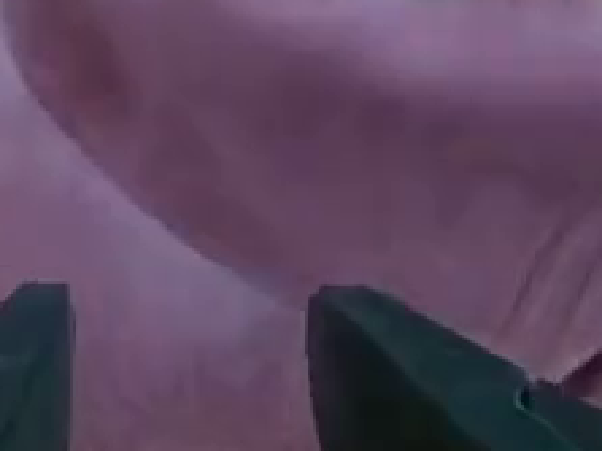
**Which is nearest the camera out of the spot at pixel (357, 338) and the spot at pixel (570, 441)?**
The spot at pixel (570, 441)

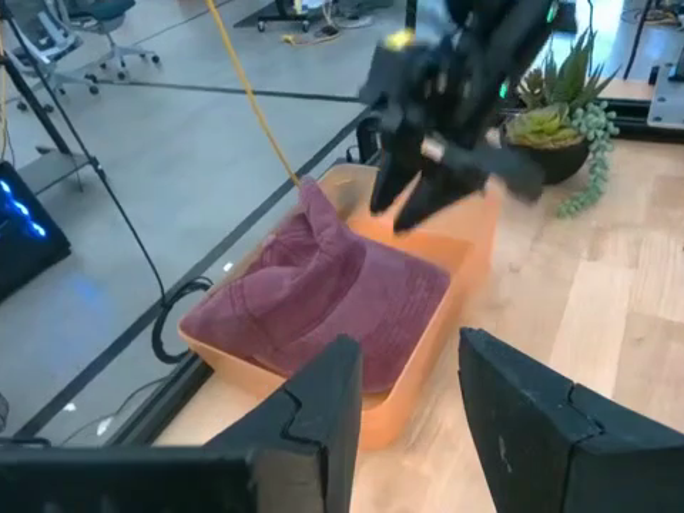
**Which is nearest the camera out of the spot at pixel (349, 381) and the spot at pixel (465, 419)?**
The spot at pixel (349, 381)

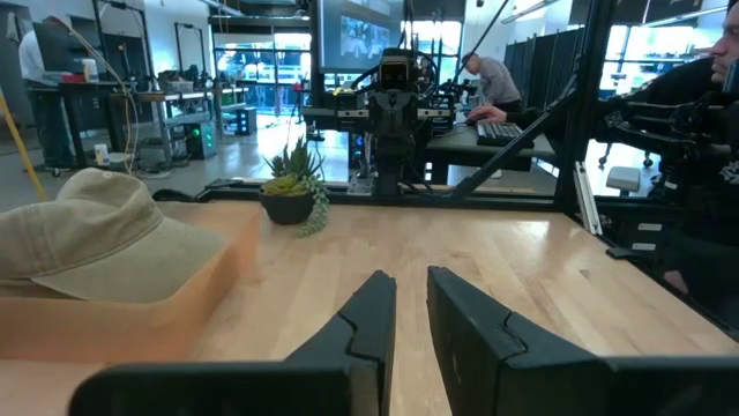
**Which is nearest the camera out of the spot at pixel (42, 27) and the spot at pixel (517, 203)?**
The spot at pixel (517, 203)

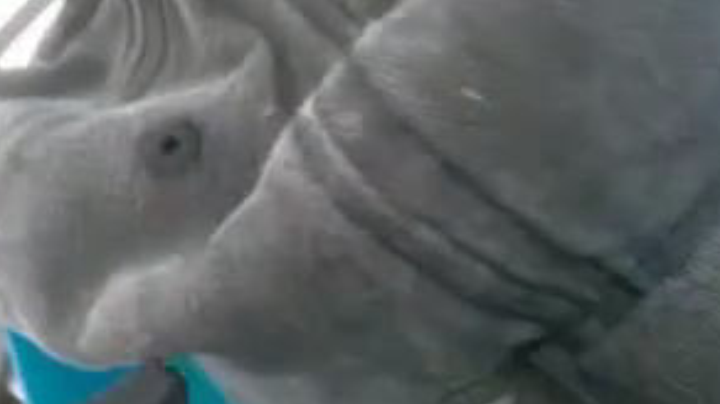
**Which is nearest the camera out of the spot at pixel (235, 65) and the spot at pixel (595, 198)?**
The spot at pixel (595, 198)

